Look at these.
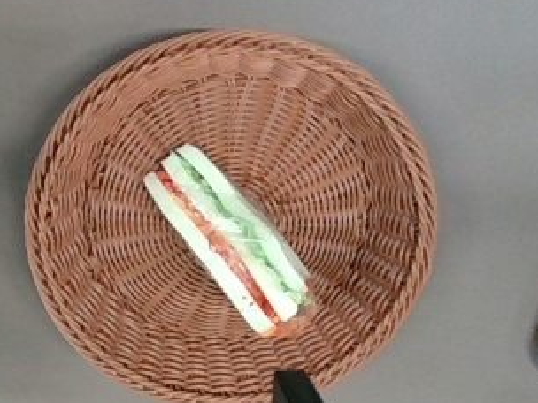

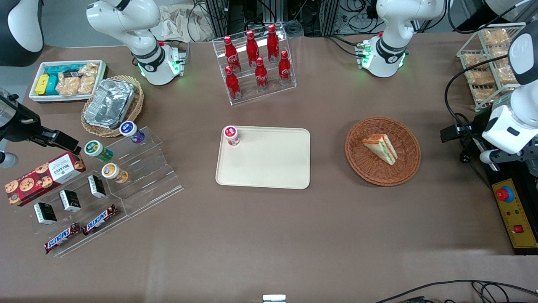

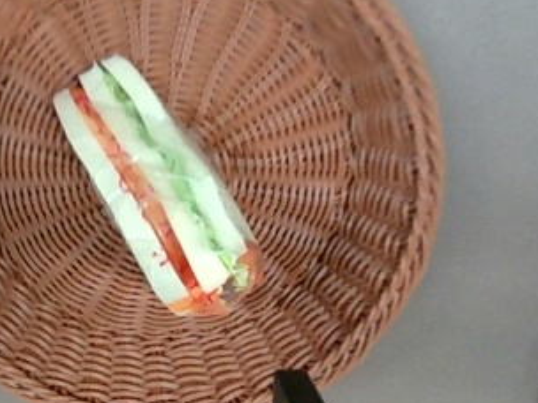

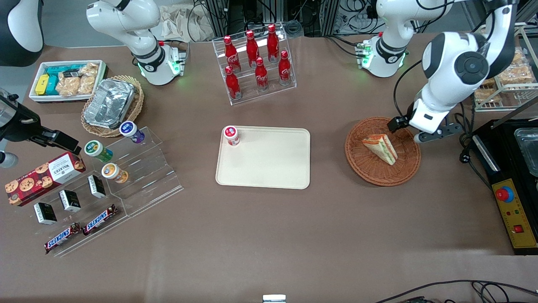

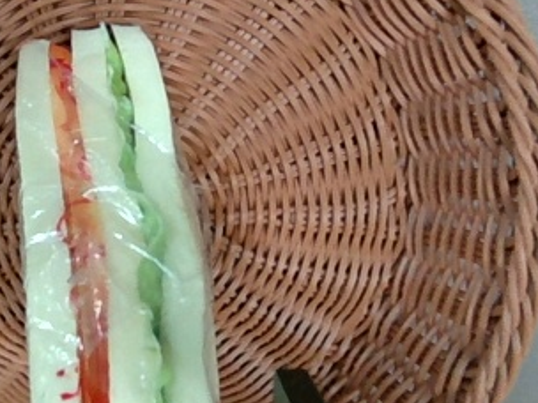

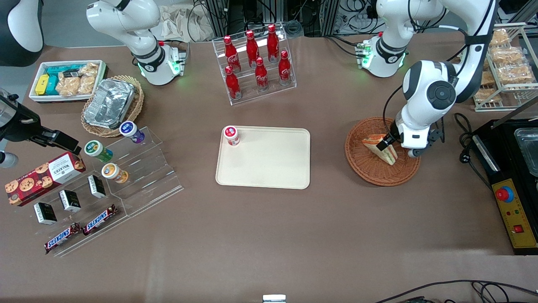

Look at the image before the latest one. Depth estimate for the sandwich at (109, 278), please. Approx. 18.0 centimeters
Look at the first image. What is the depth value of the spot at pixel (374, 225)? Approx. 54.8 centimeters
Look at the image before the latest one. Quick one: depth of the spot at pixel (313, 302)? Approx. 28.1 centimeters
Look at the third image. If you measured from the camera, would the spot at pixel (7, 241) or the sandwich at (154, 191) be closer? The sandwich at (154, 191)
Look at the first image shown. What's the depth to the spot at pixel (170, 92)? Approx. 49.3 centimeters
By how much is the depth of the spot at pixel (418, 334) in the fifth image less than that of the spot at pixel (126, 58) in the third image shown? 9.6 centimeters
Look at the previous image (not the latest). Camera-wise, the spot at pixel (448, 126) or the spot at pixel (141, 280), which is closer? The spot at pixel (141, 280)
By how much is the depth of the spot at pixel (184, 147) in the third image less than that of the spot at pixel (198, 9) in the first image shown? 16.2 centimeters
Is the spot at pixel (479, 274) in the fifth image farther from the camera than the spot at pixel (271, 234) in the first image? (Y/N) N
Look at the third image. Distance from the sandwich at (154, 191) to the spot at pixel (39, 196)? Approx. 11.4 centimeters
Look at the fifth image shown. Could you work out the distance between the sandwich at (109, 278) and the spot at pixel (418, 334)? Approx. 13.7 centimeters
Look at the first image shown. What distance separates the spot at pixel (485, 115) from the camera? Approx. 54.6 centimeters
